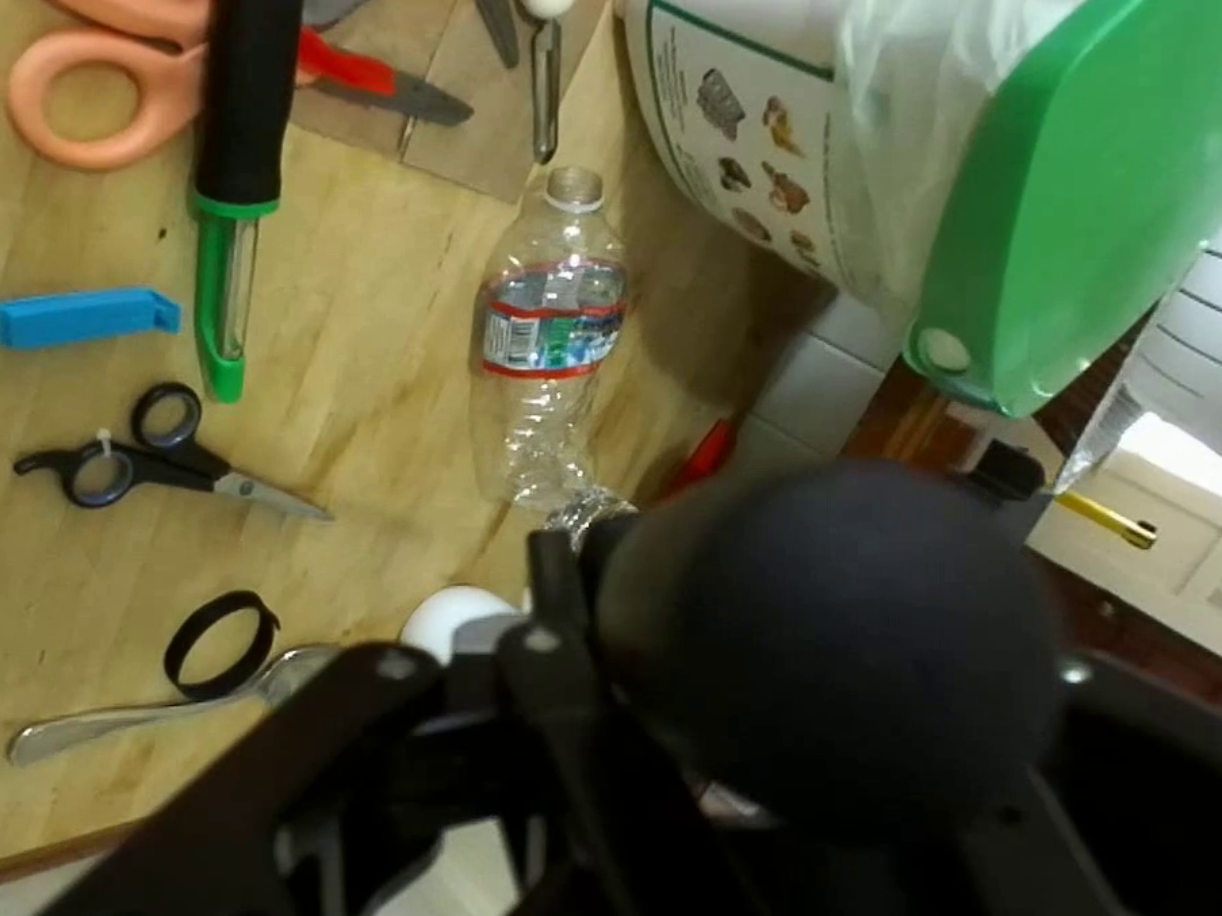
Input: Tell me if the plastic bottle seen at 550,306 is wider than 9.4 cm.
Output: no
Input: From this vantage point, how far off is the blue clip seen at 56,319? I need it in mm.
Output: roughly 333 mm
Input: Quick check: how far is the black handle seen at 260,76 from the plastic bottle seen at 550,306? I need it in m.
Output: roughly 0.191 m
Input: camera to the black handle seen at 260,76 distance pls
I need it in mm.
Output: roughly 318 mm
